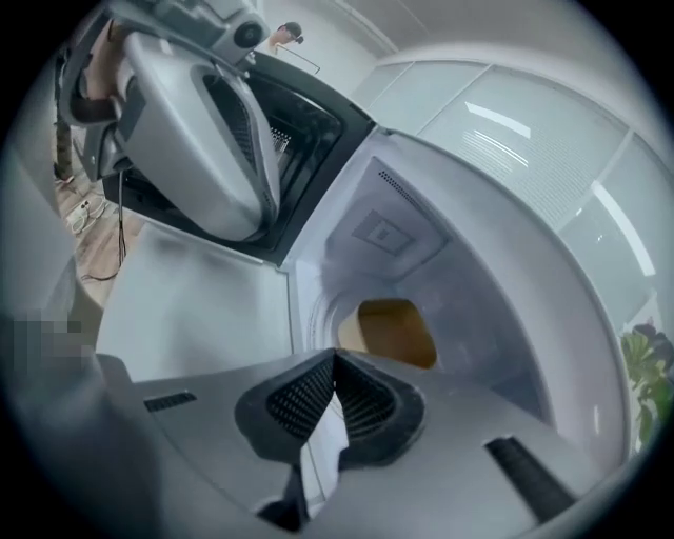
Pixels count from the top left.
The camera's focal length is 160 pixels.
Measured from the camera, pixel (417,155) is 4 inches away.
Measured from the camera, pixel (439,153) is 3 inches away.
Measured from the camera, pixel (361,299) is 11 inches away.
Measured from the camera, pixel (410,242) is 12 inches away.
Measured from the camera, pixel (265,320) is 8 inches away.
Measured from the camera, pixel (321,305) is 9 inches away.
